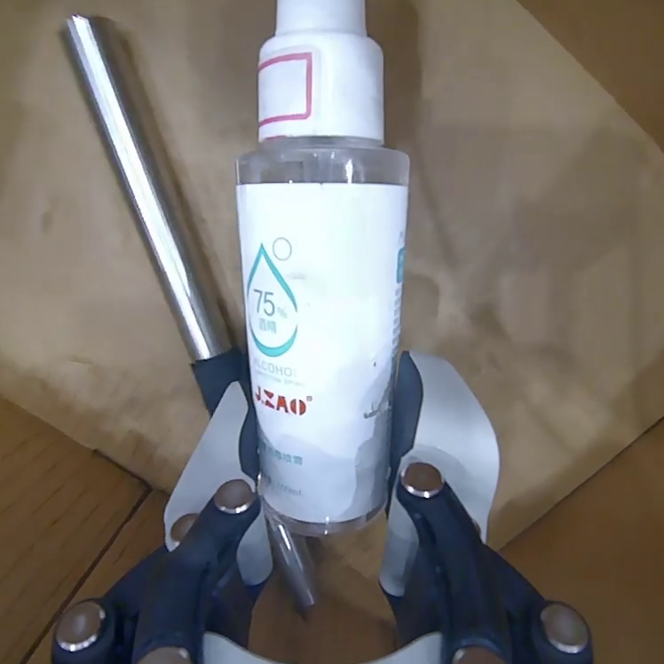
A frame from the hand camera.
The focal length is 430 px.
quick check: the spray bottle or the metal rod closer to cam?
spray bottle
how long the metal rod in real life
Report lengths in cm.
11.0
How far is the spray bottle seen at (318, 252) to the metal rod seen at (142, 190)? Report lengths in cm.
8.3
